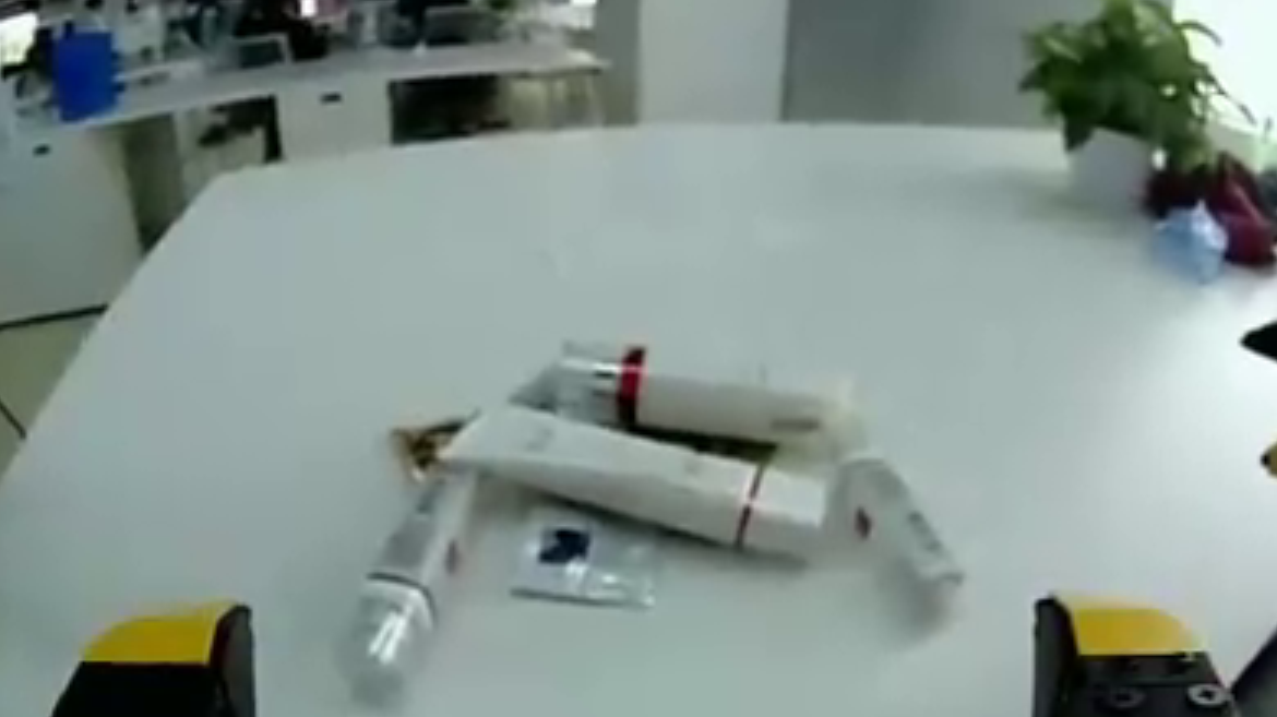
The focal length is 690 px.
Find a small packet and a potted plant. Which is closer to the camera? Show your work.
Small packet: at (591, 558), depth ≈ 30.6 cm
Potted plant: at (1128, 83), depth ≈ 74.9 cm
Comparison: 30.6 < 74.9
Closer: small packet
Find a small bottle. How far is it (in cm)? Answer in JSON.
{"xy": [420, 554], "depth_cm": 26.9}
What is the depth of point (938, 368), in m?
0.469
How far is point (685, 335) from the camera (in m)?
0.507
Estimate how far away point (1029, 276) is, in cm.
63.3
